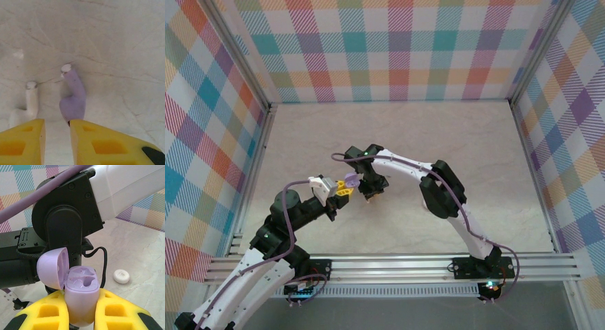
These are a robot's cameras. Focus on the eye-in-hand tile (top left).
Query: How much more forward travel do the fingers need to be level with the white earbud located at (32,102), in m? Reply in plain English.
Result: The approach depth from the fingertips to the white earbud located at (32,102) is about 0.013m.
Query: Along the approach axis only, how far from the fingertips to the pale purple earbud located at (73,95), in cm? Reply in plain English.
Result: Looking down the gripper's axis, the fingertips are behind the pale purple earbud located at (73,95) by 1.4cm.
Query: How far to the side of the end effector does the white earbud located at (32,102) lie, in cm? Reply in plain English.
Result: With respect to the gripper tips, the lateral displacement of the white earbud located at (32,102) is 1.4cm left.
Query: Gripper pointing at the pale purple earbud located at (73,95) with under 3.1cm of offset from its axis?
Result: Yes
